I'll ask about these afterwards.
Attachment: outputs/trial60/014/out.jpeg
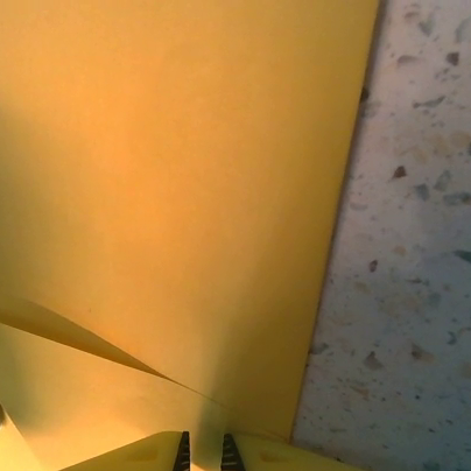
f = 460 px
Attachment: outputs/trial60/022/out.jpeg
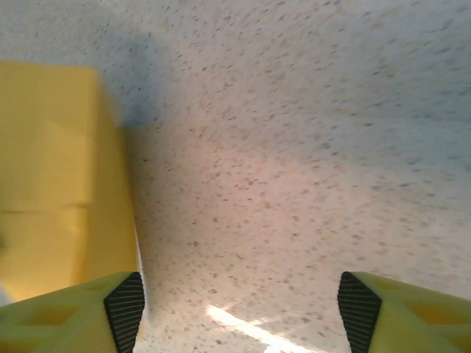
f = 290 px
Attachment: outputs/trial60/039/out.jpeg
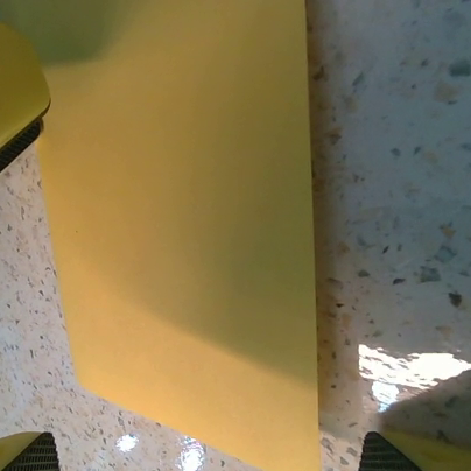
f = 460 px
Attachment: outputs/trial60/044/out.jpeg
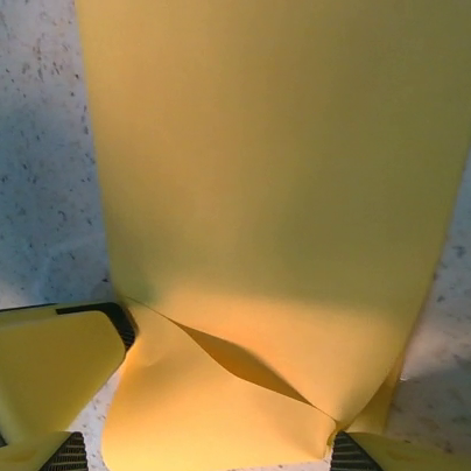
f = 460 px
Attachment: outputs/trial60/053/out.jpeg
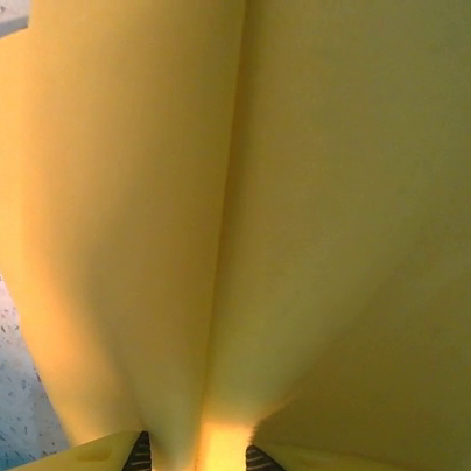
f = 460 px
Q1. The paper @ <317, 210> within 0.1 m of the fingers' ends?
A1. yes

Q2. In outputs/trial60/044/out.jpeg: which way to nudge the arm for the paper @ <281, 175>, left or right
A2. Right!

